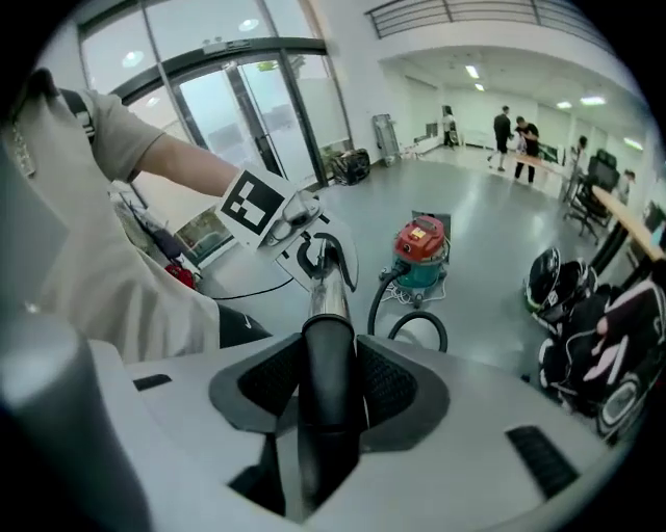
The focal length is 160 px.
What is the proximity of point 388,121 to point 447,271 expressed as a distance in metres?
3.493

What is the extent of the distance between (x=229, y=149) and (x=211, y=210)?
88.0 cm

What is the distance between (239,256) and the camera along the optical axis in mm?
1926

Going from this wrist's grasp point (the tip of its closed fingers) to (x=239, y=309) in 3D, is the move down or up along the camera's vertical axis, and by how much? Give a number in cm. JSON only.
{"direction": "down", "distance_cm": 37.9}

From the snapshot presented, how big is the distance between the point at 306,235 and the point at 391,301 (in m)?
0.966

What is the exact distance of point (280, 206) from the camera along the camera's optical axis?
0.158 metres

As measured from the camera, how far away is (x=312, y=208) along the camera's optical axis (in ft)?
0.589

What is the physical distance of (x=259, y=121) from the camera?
1674mm

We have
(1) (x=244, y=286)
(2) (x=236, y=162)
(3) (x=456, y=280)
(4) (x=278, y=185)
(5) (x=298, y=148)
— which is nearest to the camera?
(4) (x=278, y=185)

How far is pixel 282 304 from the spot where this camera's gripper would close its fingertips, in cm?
118.7

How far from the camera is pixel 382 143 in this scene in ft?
9.308

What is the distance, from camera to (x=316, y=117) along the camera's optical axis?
2.161 m

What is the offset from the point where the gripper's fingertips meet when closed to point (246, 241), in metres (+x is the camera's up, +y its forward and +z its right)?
(0.075, 0.058, -0.085)

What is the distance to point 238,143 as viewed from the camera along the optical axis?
1.685m

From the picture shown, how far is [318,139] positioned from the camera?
2397 millimetres

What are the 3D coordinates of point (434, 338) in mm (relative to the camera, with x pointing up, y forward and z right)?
(-446, 754, 611)

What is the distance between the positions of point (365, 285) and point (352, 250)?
993 mm

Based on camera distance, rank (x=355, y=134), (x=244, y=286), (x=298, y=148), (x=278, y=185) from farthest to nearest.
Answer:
(x=355, y=134)
(x=298, y=148)
(x=244, y=286)
(x=278, y=185)

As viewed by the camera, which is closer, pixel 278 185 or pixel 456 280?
pixel 278 185

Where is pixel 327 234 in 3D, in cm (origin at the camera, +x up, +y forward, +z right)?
(3.3, 19.6, -0.1)

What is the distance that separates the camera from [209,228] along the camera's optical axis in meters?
1.965

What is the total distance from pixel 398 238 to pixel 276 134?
2.377 metres

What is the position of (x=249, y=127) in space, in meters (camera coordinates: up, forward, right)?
(1.842, 1.642, -1.084)

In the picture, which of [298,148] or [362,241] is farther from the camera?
[298,148]

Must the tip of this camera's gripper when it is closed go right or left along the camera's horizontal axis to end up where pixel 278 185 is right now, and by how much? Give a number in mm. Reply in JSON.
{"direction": "left", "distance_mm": 45}

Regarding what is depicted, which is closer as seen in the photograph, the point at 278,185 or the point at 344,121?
the point at 278,185

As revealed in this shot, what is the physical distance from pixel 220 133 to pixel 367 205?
219.8 centimetres
